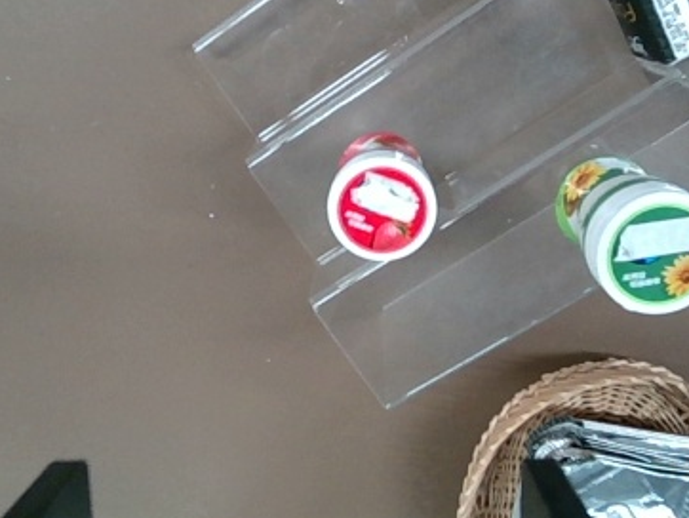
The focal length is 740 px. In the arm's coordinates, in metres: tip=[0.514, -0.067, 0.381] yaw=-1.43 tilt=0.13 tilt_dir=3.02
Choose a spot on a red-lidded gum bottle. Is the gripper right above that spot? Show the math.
Red-lidded gum bottle: at (379, 199)
Where the gripper would land: (352, 208)
Gap right in the image ≈ 0.014 m
Gap up in the image ≈ 0.004 m
Image right, in the arm's axes = (cos(yaw), sin(yaw)) = (cos(-1.43), sin(-1.43)) = (0.140, -0.990)
Image up, in the arm's axes = (-sin(yaw), cos(yaw)) = (0.990, 0.140)
Move = gap right × image right + gap up × image up = 0.014 × (0.140, -0.990) + 0.004 × (0.990, 0.140) = (0.006, -0.013) m
Target = tip + move = (0.514, -0.067) + (0.006, -0.013) = (0.520, -0.080) m
Length of the move = √(0.006² + (-0.013)²) = 0.014 m
Lined up (within 0.02 m)? 0.014 < 0.02, so yes
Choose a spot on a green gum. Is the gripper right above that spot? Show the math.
Green gum: at (648, 246)
Where the gripper would land: (352, 208)
Gap right in the image ≈ 0.126 m
Gap up in the image ≈ -0.002 m
Image right, in the arm's axes = (cos(yaw), sin(yaw)) = (cos(-1.43), sin(-1.43)) = (0.140, -0.990)
Image up, in the arm's axes = (-sin(yaw), cos(yaw)) = (0.990, 0.140)
Move = gap right × image right + gap up × image up = 0.126 × (0.140, -0.990) + (-0.002) × (0.990, 0.140) = (0.016, -0.125) m
Target = tip + move = (0.514, -0.067) + (0.016, -0.125) = (0.530, -0.192) m
Length of the move = √(0.016² + (-0.125)²) = 0.126 m
Lined up (within 0.02 m)? 0.126 ≥ 0.02, so no
